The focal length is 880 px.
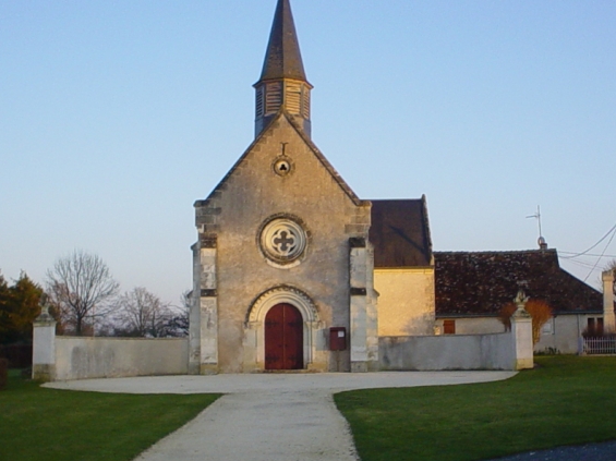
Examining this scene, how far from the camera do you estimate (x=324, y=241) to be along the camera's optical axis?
32.6m

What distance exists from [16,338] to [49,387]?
82.1ft

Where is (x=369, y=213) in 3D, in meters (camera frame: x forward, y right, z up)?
(32.75, 2.28, 0.65)

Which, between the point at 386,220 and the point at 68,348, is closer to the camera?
the point at 68,348

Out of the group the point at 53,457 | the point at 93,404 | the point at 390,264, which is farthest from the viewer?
the point at 390,264

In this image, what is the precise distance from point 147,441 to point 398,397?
748cm

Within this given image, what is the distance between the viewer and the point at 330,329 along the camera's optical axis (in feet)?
105

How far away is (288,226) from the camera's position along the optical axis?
3269 cm

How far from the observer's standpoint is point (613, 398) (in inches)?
624

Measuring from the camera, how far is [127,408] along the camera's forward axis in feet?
59.0

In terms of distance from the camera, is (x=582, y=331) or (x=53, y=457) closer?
(x=53, y=457)

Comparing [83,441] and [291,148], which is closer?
[83,441]

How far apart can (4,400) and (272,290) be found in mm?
13132

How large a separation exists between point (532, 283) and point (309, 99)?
1633cm

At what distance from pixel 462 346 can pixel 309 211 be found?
755 centimetres

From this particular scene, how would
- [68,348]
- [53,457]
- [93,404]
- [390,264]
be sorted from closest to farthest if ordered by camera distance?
[53,457], [93,404], [68,348], [390,264]

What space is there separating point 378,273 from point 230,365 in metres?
11.2

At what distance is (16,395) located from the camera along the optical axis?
22.4 meters

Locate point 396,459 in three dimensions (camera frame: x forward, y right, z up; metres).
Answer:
(10.64, 1.08, -2.80)

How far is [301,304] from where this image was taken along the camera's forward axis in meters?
32.3

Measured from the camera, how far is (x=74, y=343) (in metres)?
29.1

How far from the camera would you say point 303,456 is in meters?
11.5

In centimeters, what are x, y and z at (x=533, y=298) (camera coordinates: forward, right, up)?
(4476, 1163, -348)
